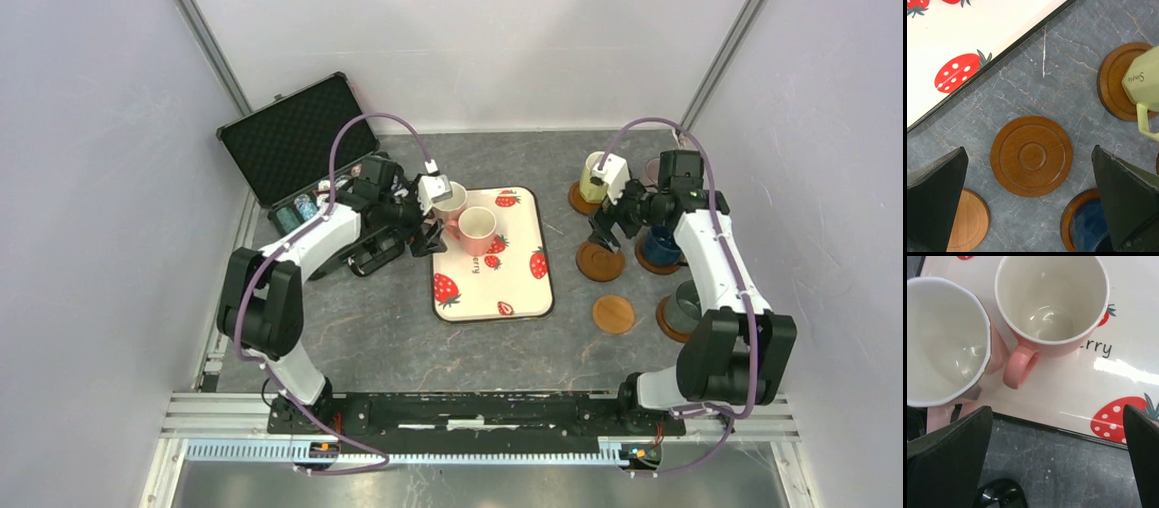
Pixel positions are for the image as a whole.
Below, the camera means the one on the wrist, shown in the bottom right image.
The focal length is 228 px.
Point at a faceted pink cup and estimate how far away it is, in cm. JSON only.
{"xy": [925, 339], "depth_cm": 19.0}
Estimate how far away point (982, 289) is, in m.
0.261
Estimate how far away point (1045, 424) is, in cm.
24.7
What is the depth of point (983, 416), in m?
0.131
